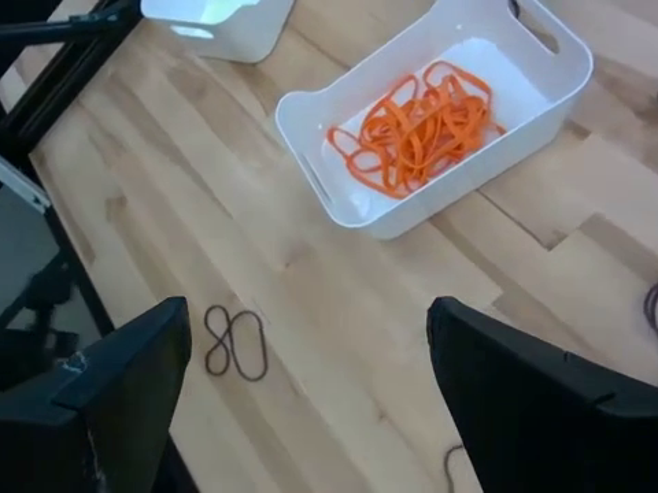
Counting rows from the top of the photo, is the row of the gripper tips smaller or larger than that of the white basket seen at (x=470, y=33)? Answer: The row number is larger for the gripper tips.
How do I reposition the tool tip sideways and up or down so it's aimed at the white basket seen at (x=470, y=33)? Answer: About 0.159 m to the right and 0.093 m up.
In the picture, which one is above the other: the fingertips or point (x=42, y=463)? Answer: The fingertips appear above point (x=42, y=463) in the picture.
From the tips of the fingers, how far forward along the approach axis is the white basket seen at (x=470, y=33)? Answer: Close to 0.330 m.
